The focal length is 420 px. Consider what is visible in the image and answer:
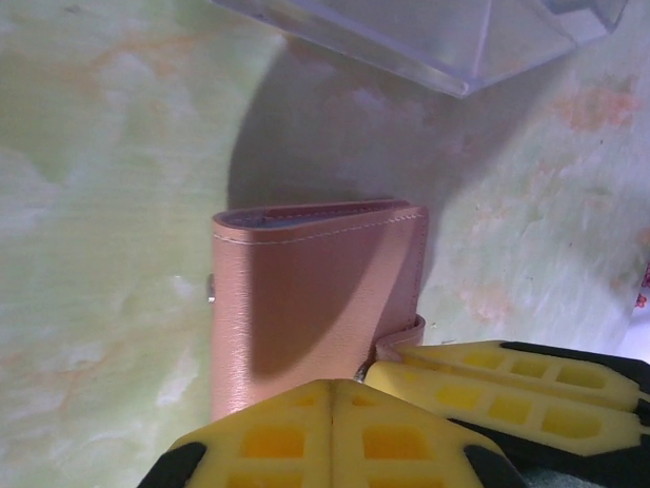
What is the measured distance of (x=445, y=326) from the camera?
0.623 ft

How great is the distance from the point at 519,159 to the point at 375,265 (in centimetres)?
12.5

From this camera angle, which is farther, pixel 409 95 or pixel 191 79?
pixel 409 95

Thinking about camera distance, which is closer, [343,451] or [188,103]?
[343,451]

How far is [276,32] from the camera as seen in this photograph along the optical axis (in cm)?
9.6

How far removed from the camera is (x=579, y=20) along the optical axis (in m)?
0.109

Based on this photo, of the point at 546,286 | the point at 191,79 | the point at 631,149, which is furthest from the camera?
the point at 631,149

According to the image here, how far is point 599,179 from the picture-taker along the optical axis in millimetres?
298

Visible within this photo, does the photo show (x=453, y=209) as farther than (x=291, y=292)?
Yes

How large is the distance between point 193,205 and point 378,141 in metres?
0.063

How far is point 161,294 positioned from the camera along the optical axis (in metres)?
0.093

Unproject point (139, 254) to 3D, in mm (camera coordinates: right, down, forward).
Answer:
(-39, 2, 88)

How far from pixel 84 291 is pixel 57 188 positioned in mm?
21

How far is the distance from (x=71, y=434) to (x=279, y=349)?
1.86 inches

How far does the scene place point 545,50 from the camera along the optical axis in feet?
0.621

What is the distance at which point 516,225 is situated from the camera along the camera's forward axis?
21.7 cm

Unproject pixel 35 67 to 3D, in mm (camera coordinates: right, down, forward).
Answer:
(-48, -29, 69)

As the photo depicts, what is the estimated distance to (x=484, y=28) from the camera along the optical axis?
0.151m

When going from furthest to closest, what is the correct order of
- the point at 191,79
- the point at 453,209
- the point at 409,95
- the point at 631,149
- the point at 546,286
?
the point at 631,149 → the point at 546,286 → the point at 453,209 → the point at 409,95 → the point at 191,79

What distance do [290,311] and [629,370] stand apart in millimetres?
86

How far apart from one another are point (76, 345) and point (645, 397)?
123 millimetres

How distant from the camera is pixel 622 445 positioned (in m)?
0.075

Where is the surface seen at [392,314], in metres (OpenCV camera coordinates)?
(0.021, 0.022, 0.129)
